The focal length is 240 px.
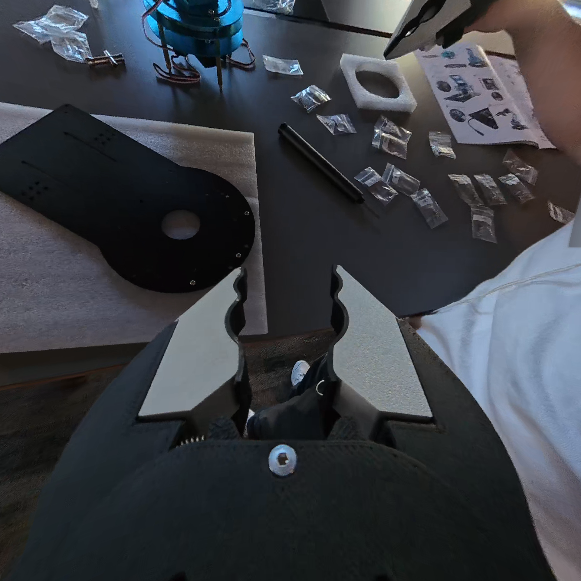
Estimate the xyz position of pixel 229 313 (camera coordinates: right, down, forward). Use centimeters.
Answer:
(-2.4, 0.9, 9.7)

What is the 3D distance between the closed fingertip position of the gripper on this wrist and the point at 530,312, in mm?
231

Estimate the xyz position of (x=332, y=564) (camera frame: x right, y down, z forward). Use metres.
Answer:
(0.007, 0.043, 0.038)

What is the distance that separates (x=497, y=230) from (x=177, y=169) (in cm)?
47.8

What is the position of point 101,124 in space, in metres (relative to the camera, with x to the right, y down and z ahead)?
(-0.226, -0.199, 0.291)

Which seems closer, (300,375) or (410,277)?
(410,277)

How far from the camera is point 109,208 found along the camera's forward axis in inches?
10.14

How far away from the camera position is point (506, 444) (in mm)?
193

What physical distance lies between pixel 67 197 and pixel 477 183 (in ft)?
1.907

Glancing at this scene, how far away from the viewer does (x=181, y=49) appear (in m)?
0.305

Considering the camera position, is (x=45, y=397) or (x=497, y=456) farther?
(x=45, y=397)

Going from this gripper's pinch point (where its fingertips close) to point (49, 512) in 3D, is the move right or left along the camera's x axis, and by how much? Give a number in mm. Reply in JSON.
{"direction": "left", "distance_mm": 45}

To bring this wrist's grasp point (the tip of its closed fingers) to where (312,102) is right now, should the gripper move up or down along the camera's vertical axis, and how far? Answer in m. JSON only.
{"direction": "up", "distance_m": 0.290}

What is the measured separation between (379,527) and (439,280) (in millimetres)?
350

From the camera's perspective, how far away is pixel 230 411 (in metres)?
0.076

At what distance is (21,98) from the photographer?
0.286 metres

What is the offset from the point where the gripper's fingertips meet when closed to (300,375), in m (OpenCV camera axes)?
(0.049, 0.432, 1.050)

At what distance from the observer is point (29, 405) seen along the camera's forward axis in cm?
100.1

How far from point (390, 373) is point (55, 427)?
145.6cm

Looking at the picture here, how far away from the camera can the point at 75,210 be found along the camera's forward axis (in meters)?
0.250

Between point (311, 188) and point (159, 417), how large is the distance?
0.332 metres

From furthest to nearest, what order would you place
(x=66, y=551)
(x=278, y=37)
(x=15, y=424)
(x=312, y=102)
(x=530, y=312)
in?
(x=15, y=424)
(x=278, y=37)
(x=312, y=102)
(x=530, y=312)
(x=66, y=551)

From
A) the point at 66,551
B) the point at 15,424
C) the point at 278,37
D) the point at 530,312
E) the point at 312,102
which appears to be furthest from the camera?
the point at 15,424

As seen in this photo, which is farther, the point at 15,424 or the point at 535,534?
the point at 15,424

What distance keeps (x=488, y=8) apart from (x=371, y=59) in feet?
0.618

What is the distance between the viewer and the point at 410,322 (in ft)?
1.038

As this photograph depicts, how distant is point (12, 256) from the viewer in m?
0.227
